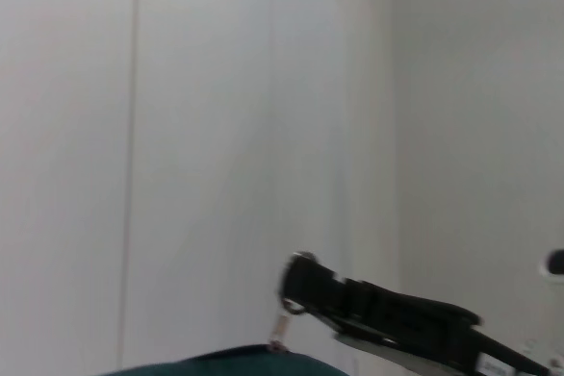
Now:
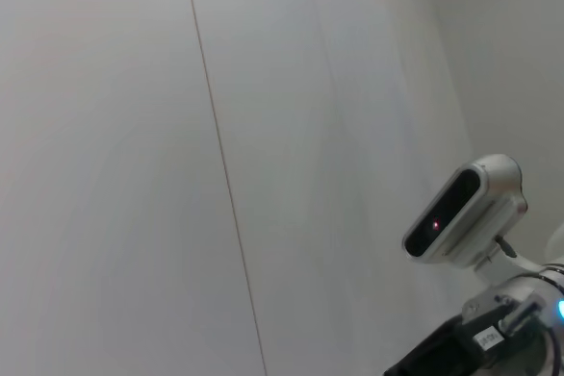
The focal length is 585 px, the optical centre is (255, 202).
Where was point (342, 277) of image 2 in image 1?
[227, 267]
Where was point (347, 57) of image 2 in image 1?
[293, 58]
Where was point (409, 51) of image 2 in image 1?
[357, 74]
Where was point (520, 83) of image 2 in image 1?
[453, 133]
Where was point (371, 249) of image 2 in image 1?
[266, 249]
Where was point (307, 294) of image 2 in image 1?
[184, 274]
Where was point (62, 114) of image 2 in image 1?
out of view
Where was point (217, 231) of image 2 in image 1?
[102, 184]
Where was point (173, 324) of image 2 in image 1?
[22, 265]
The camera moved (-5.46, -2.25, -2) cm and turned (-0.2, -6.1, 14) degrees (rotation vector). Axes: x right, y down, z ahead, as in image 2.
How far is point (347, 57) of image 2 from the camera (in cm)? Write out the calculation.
Match in image 1: (293, 58)
Lens distortion: small
Without the rotation = (293, 58) rotated by (0.2, 6.1, -14) degrees = (319, 42)
Shift in x = 319 - 347 = -28 px
Pixels from centre = 319 - 255 = 64 px
Depth = (focal length × move right - pixels from centre × move ahead) / shift = (585 × (-5.46) - 64 × (-2)) / (-28) = (-3194.1 - (-128)) / (-28) = -3066.1 / (-28) = 109.5 cm
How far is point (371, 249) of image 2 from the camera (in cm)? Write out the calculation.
Match in image 1: (266, 249)
Lens distortion: small
Without the rotation = (266, 249) rotated by (0.2, 6.1, -14) degrees = (339, 236)
Shift in x = 339 - 371 = -32 px
Pixels from centre = 339 - 255 = 84 px
Depth = (focal length × move right - pixels from centre × move ahead) / shift = (585 × (-5.46) - 84 × (-2)) / (-32) = (-3194.1 - (-168)) / (-32) = -3026.1 / (-32) = 94.6 cm
